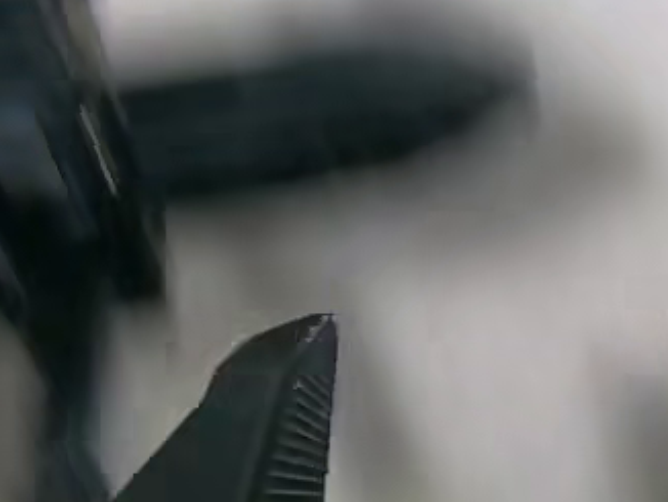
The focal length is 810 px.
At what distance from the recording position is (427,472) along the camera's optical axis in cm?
16.9

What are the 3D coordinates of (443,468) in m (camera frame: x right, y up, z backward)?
(0.023, -0.046, -0.168)

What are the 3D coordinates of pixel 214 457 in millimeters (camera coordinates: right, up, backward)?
(-10, -17, -70)

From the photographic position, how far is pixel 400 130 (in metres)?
0.160

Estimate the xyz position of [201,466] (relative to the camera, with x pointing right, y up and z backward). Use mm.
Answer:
(-11, -18, -69)

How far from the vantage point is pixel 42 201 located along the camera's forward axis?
14.0cm

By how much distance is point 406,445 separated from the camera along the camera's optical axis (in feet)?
0.564

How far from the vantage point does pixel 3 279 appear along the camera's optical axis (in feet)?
0.467

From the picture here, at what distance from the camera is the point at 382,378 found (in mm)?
177

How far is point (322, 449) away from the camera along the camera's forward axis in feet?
0.295

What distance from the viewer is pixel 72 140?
5.49 inches

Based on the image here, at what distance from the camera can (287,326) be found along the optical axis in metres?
0.099
